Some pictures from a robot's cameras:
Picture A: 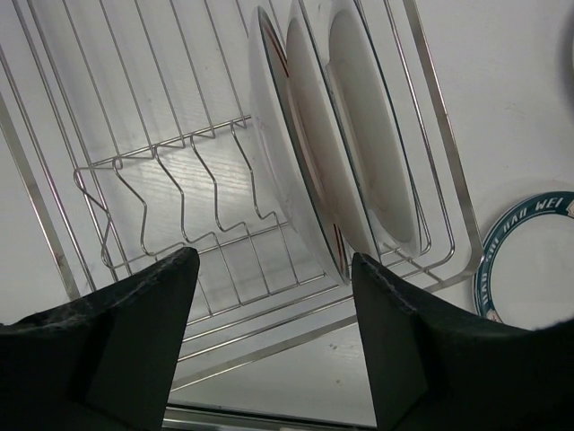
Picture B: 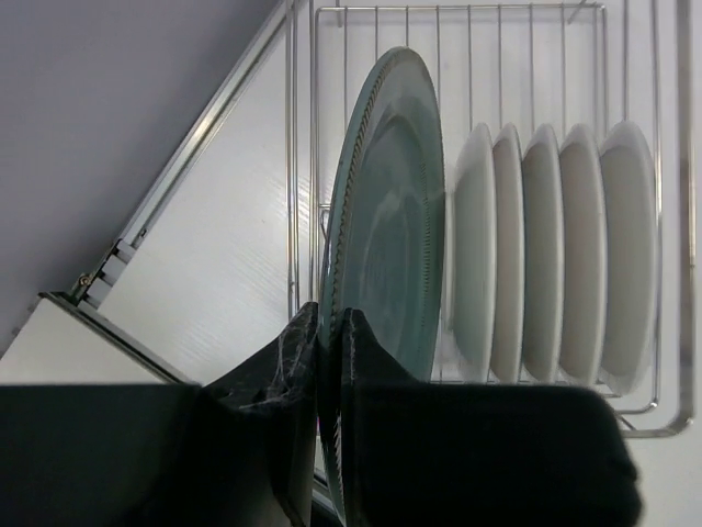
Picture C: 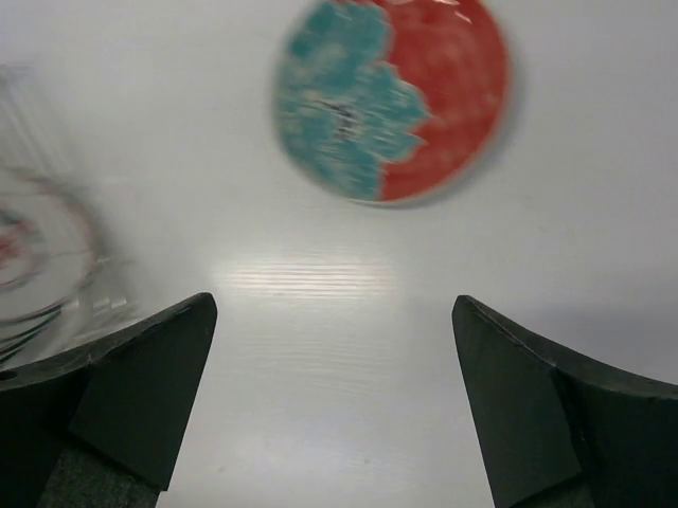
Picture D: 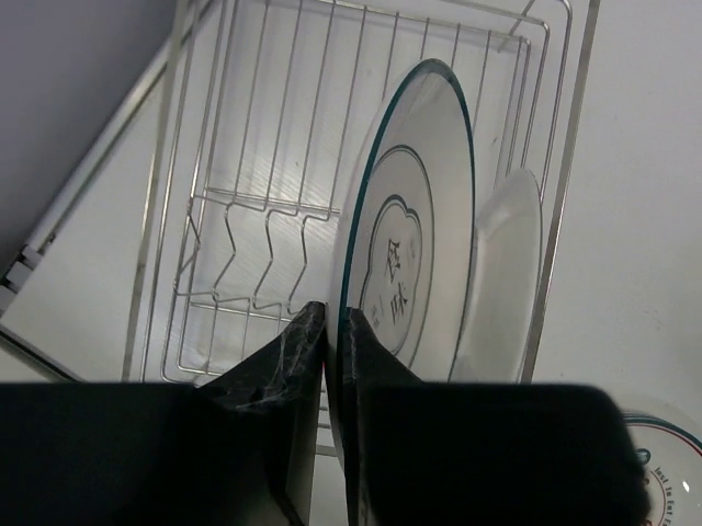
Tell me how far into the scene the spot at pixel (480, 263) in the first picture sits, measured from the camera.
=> 38.6 centimeters.
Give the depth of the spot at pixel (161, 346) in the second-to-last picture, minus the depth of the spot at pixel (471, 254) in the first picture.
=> -28.5 centimeters.
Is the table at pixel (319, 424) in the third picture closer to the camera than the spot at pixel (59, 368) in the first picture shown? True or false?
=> False.
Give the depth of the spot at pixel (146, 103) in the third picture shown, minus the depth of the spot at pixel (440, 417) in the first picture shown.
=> 36.6 centimeters.
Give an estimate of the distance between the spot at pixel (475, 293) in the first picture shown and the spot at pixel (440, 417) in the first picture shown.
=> 37.1 centimeters.
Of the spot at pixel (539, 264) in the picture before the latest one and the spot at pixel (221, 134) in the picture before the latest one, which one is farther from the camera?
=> The spot at pixel (221, 134) in the picture before the latest one.
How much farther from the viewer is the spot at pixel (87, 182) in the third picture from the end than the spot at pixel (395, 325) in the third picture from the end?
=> 17.4 centimeters.
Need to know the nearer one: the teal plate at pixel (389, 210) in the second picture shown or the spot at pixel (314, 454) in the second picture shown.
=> The spot at pixel (314, 454) in the second picture shown.
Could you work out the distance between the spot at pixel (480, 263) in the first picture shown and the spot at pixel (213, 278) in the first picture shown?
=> 29.0 centimeters.
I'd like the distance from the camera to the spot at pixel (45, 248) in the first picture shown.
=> 34.1 centimeters.
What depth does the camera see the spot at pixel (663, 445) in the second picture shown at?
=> 42.4 centimeters.
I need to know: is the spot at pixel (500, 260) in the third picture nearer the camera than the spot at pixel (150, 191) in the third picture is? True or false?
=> True.
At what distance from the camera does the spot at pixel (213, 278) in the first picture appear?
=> 36.1 centimeters.
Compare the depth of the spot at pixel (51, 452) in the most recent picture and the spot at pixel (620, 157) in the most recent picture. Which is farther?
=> The spot at pixel (620, 157) in the most recent picture.
